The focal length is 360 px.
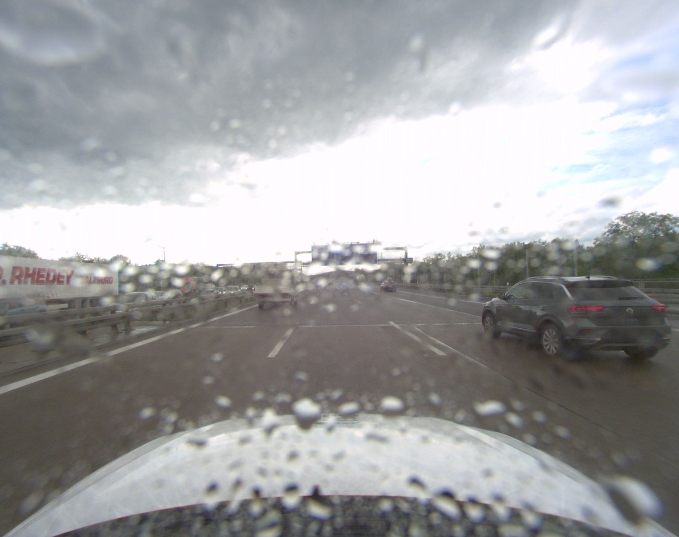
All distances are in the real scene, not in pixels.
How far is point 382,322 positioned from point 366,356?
5.98 m

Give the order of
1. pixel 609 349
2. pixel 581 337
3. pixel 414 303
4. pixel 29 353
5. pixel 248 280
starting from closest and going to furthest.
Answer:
pixel 609 349 < pixel 581 337 < pixel 29 353 < pixel 248 280 < pixel 414 303

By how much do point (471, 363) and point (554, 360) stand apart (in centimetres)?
147

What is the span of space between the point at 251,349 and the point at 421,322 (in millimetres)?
6838

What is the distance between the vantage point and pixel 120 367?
20.4 feet

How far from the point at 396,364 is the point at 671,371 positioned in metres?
4.12

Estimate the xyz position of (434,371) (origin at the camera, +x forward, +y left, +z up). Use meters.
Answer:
(5.74, -1.51, -1.64)

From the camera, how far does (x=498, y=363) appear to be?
625cm

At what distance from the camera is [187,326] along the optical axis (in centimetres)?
1199

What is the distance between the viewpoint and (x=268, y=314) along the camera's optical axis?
1608 cm

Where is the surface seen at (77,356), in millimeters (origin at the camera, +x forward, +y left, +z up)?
(7154, 5483, -1813)

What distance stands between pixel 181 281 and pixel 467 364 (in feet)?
202

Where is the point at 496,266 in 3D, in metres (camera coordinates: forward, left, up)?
(37.63, -16.14, 0.19)

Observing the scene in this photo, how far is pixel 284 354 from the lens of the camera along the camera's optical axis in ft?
23.5

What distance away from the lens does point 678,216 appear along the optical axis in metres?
56.5

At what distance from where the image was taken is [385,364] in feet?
20.3

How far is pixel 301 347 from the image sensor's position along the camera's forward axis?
7924mm

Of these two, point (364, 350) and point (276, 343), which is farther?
point (276, 343)

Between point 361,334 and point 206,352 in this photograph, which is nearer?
point 206,352

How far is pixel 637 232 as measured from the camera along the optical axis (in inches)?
2267

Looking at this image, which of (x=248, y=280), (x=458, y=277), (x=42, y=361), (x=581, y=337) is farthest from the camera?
(x=458, y=277)

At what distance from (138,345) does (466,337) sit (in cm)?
821

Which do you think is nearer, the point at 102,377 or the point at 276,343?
the point at 102,377
